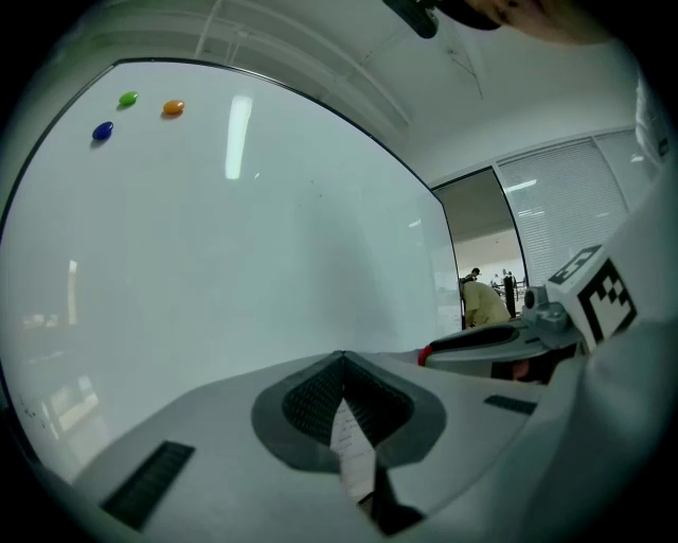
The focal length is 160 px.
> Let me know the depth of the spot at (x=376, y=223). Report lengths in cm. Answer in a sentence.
Relative to the camera, the spot at (x=376, y=223) sits at a depth of 28.0cm.
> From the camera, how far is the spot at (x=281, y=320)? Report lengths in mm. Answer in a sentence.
The distance between the lens and the spot at (x=281, y=320) is 149mm.
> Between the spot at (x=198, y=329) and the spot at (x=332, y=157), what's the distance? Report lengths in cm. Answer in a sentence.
The spot at (x=332, y=157) lies at a distance from the spot at (x=198, y=329) of about 29.3cm.
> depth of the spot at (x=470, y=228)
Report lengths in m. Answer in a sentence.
The spot at (x=470, y=228) appears at a camera distance of 1.777m.
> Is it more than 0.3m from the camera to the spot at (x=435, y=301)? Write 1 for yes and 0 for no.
1
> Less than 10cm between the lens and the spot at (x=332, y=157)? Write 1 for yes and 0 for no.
0
